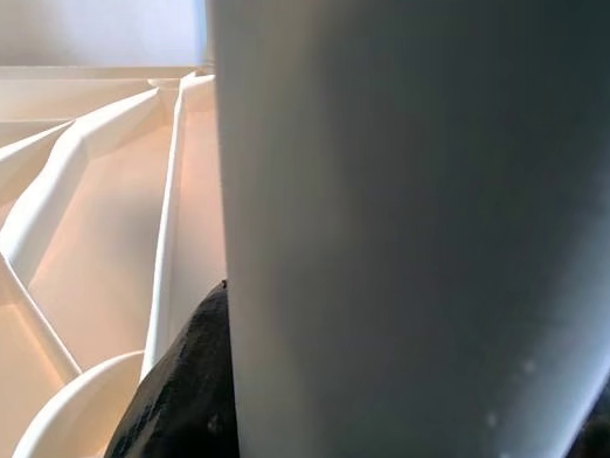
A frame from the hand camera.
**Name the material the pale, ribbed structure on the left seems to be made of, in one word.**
Plastic

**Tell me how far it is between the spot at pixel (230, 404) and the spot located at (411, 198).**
0.03 meters.

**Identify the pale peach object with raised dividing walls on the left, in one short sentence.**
It looks like a molded tray or organizer with compartments.

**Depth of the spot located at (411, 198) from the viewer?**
0.05 meters.

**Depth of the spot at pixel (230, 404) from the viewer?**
0.06 meters.

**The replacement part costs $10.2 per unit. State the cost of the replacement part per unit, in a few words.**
$10.2 per unit

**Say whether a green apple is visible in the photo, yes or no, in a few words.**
No, there isn't one.

